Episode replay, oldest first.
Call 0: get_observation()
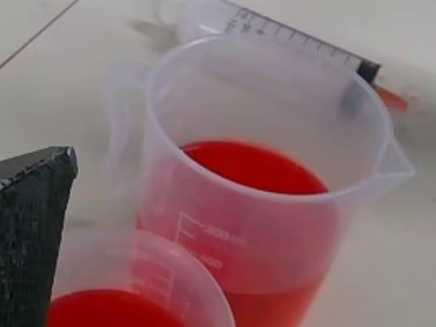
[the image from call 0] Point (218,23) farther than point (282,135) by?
Depth difference is 15 cm.
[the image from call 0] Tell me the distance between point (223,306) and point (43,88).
Somewhere around 21 cm.
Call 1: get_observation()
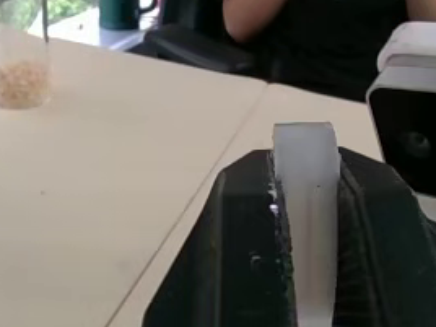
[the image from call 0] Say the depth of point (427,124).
It's about 41 cm away.
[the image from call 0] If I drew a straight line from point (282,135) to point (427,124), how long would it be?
Around 16 cm, point to point.
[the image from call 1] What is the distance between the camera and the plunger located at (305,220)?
The camera is 9 cm from the plunger located at (305,220).
